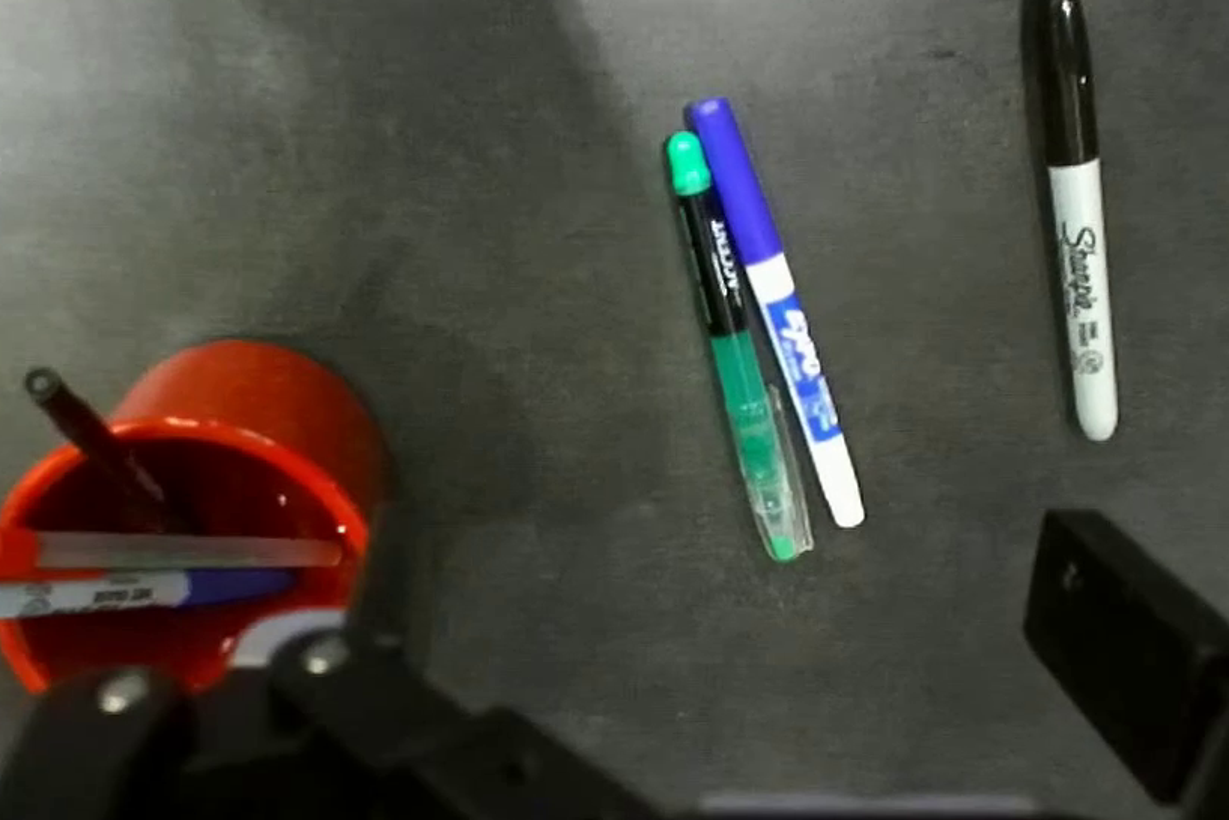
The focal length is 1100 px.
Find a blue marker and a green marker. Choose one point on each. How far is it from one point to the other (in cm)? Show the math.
Blue marker: at (707, 118), depth ≈ 29.2 cm
Green marker: at (754, 414), depth ≈ 32.0 cm
Difference across the image ≈ 8.0 cm
Depth difference = 32.0 − 29.2 = 2.8 cm
Total distance = √(difference across the image² + depth difference²) = √(8.0² + 2.8²) = 8.5 cm
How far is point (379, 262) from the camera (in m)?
0.309
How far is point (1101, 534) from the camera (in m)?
0.146
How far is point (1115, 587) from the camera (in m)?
0.138
